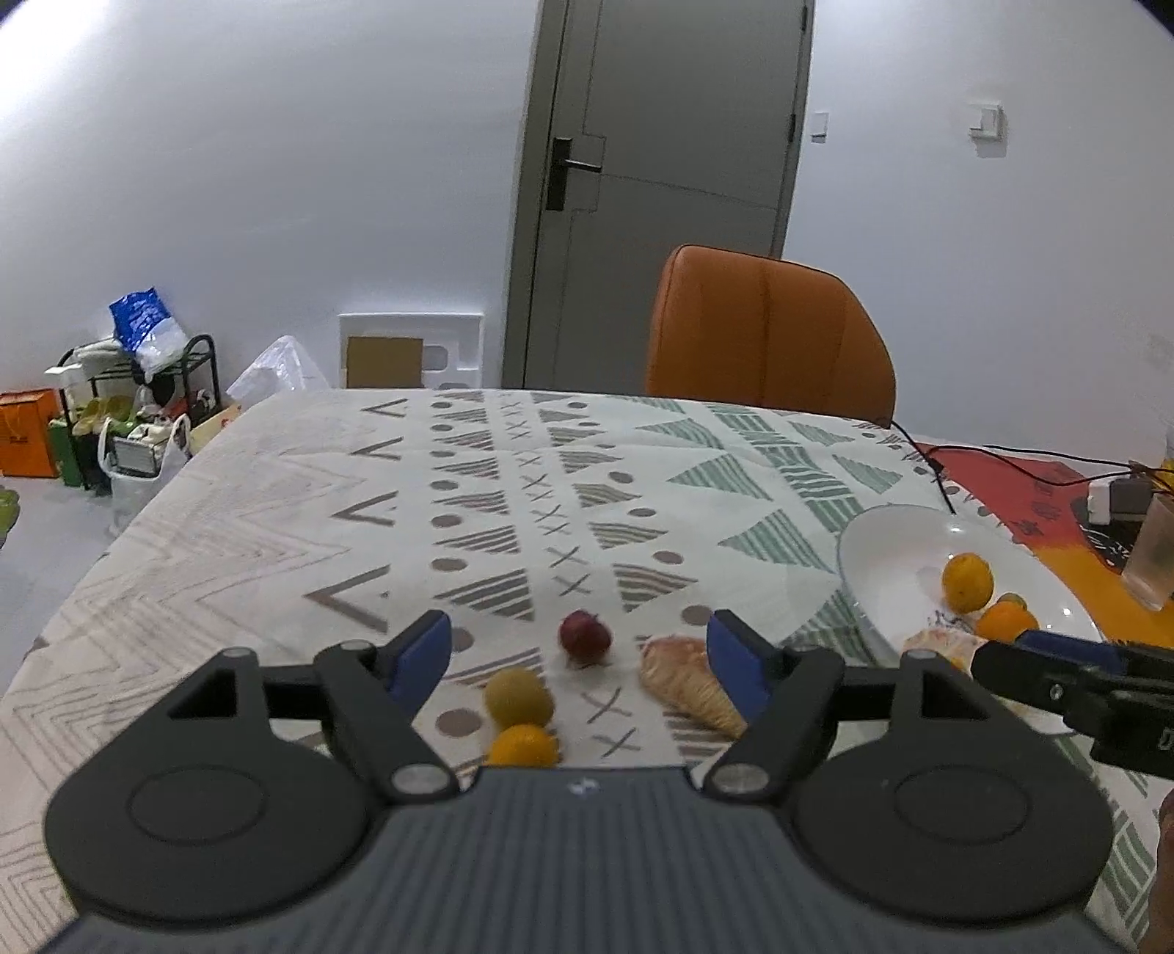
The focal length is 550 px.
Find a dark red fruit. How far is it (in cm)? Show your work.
Location: (585, 637)
Opposite edges: (565, 618), (603, 656)
Span in pixels = √((603 - 565)² + (656 - 618)²) = 54 px
True span ≈ 2.4 cm
Distance = focal length · true span / span in pixels = 550 · 2.4 / 54 = 24.4 cm
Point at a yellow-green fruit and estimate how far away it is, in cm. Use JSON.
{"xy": [515, 693], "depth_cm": 19.5}
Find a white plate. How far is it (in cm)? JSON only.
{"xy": [894, 551], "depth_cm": 30.9}
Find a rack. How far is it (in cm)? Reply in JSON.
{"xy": [202, 349], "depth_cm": 141.6}
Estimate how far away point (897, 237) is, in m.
1.089
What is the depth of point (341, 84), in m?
1.148
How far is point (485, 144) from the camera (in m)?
1.337
